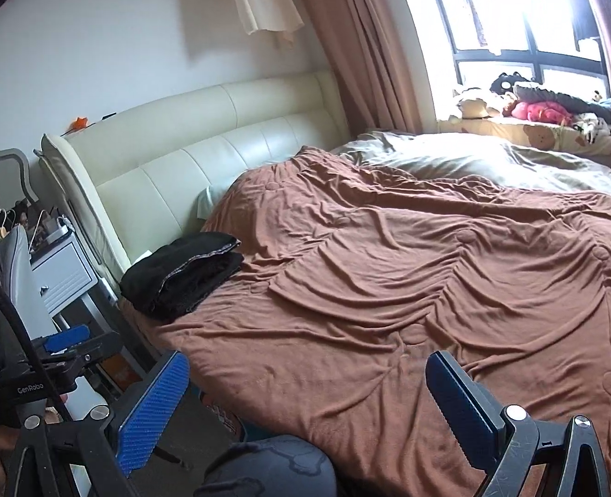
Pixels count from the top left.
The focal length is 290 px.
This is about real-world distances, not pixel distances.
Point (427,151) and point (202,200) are 100.9 centimetres apart.
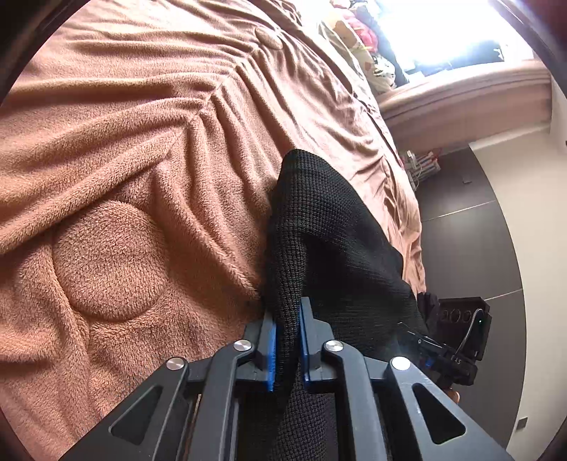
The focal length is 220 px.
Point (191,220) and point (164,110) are 7.1 centimetres apart.
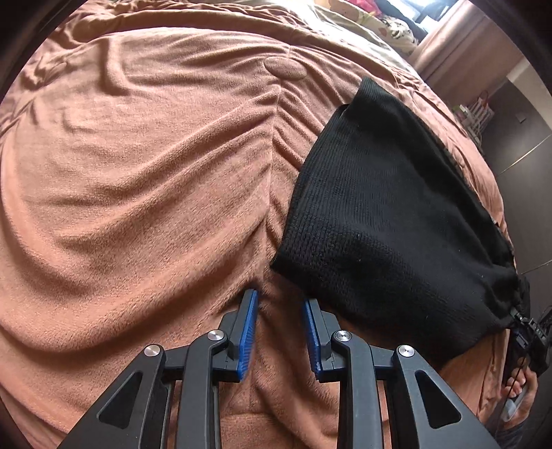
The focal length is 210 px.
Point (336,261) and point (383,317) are 4.8 centimetres apart.
